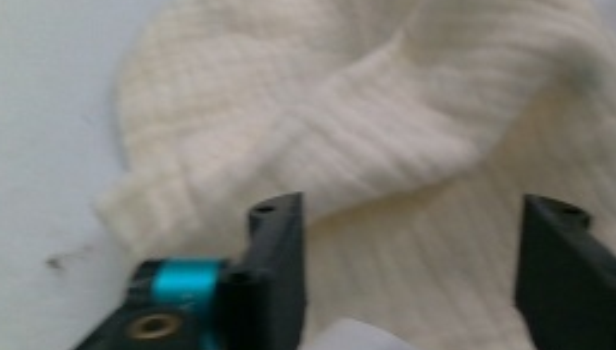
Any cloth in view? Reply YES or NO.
YES
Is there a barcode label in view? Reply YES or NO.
NO
